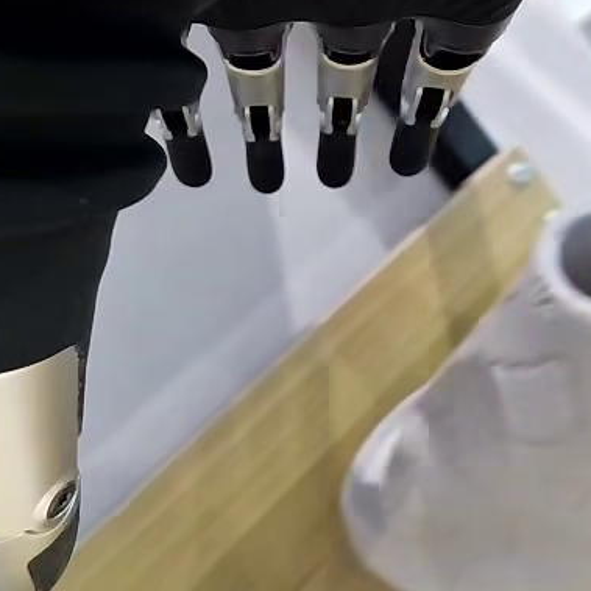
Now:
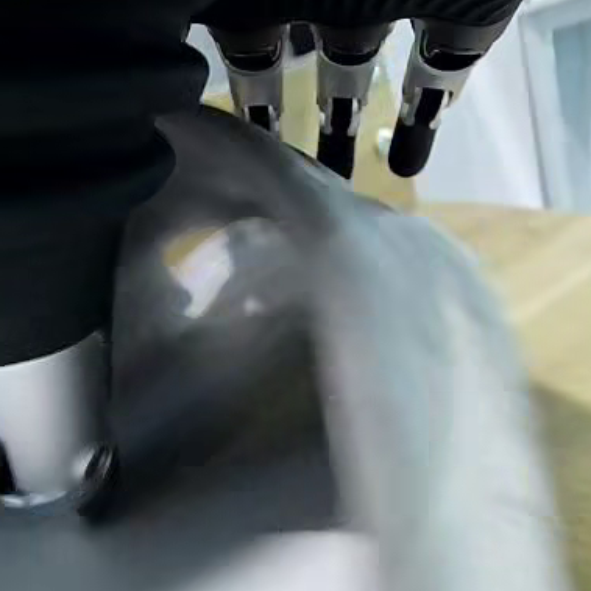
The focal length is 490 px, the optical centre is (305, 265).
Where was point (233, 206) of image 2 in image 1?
moved
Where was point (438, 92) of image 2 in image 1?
on the gripper
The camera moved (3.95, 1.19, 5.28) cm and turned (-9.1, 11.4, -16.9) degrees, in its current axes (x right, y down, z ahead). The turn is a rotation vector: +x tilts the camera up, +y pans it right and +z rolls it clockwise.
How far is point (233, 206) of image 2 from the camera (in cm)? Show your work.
Same point in image 1: it moved, so can't triangulate
Depth by eye ≈ 12.4 cm
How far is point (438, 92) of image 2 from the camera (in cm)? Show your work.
Same point in image 1: it moves with the camera, so can't triangulate
Depth by eye ≈ 13.5 cm
